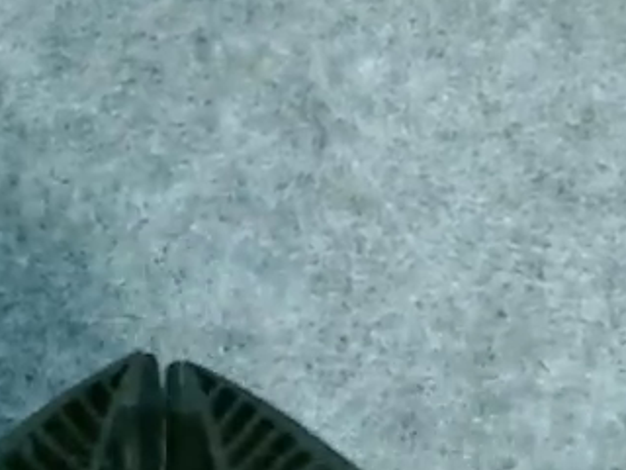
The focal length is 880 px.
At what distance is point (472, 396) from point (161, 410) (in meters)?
0.069

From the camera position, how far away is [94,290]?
15.9 centimetres

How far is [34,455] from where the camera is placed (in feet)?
0.343

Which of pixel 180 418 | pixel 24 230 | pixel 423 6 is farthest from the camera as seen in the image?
pixel 423 6

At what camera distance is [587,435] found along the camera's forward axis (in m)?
0.172

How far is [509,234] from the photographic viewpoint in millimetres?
177

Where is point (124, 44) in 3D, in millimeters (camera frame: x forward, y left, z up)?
(170, 37, 37)

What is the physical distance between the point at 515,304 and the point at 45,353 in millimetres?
89

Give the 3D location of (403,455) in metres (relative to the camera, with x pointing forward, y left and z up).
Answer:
(0.164, -0.016, -0.040)

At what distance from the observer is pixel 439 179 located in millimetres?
177

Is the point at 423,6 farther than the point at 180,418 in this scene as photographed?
Yes

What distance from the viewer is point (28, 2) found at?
168 millimetres

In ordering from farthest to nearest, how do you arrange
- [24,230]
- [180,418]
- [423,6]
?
[423,6] > [24,230] > [180,418]

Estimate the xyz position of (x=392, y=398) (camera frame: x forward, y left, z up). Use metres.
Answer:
(0.166, -0.015, -0.030)

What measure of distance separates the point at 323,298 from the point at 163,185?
37mm

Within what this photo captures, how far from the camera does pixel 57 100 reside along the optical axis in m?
0.165

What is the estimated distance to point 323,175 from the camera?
17.2 centimetres

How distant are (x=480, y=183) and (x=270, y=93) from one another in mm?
45

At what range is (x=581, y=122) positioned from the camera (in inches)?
7.31

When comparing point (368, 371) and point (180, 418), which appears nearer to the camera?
point (180, 418)

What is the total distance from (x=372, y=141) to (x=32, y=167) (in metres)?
0.066

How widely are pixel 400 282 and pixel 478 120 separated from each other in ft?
0.124

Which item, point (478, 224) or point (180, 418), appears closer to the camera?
point (180, 418)
